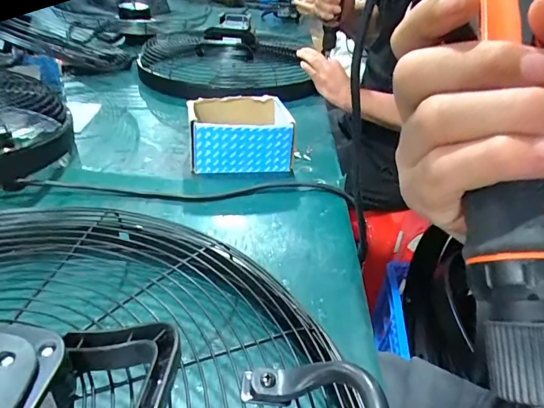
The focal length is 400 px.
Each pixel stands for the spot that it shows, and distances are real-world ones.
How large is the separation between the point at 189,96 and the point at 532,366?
76.9 centimetres

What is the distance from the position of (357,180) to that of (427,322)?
0.344m

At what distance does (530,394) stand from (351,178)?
749 millimetres

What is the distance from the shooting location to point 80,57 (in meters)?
0.829

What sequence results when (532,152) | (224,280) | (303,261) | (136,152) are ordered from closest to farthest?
1. (532,152)
2. (224,280)
3. (303,261)
4. (136,152)

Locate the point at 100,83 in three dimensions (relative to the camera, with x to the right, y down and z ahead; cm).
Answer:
(-36.1, -25.3, 83.5)

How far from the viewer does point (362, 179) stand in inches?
34.14

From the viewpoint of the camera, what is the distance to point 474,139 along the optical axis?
0.144m

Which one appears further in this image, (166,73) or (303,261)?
(166,73)

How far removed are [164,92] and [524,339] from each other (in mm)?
795

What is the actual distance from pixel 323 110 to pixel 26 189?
1.745ft

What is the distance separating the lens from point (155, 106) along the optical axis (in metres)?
0.738

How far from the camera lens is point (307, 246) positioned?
0.422m

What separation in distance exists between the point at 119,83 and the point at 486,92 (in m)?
0.824

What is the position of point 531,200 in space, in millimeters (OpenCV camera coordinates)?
(92, -1, 141)

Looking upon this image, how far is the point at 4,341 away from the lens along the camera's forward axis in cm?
17.1

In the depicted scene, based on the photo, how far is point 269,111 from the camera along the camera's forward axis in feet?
2.048

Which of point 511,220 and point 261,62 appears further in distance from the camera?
point 261,62

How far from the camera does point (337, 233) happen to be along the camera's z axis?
0.442 m

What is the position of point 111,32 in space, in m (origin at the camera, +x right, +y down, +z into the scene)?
(-0.421, -0.448, 1.038)

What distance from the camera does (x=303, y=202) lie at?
48.5 cm

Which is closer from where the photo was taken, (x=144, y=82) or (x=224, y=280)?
(x=224, y=280)

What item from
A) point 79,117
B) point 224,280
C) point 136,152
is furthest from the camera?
point 79,117
